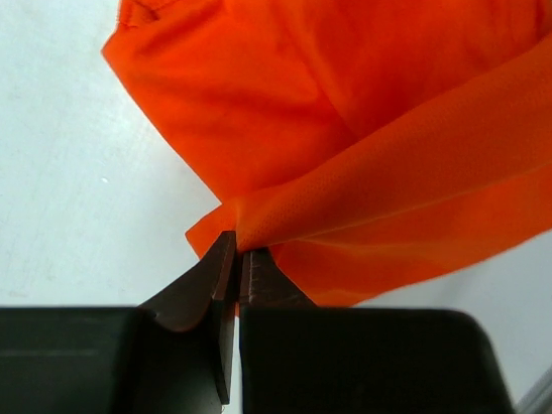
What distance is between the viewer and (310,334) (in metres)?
0.033

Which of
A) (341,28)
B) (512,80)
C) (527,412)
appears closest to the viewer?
(512,80)

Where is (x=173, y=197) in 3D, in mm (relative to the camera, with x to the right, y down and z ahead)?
(-69, -6, 261)

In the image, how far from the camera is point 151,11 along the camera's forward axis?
218mm

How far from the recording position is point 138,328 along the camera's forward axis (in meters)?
0.040

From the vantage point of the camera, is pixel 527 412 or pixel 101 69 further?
pixel 527 412

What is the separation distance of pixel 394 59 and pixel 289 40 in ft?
0.191

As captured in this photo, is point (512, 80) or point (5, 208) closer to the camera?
point (512, 80)

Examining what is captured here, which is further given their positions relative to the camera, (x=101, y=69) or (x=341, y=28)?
(x=101, y=69)

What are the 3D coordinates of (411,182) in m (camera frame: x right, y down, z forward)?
(0.052, -0.009, 0.154)

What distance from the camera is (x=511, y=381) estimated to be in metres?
0.310

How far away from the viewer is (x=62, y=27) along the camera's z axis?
0.226 m

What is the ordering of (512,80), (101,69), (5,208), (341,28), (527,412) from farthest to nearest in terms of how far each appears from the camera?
(527,412), (5,208), (101,69), (341,28), (512,80)

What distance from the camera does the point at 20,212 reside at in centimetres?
26.5

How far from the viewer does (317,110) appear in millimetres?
226

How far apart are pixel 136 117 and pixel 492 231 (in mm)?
224

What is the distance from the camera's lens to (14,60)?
0.762ft

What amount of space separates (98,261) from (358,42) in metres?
0.223

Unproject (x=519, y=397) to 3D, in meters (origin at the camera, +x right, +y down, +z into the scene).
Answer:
(0.187, 0.147, 0.315)

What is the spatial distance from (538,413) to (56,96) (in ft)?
1.381

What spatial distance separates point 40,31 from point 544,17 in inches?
11.20

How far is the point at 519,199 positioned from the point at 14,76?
310 mm

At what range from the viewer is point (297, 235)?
0.445 ft
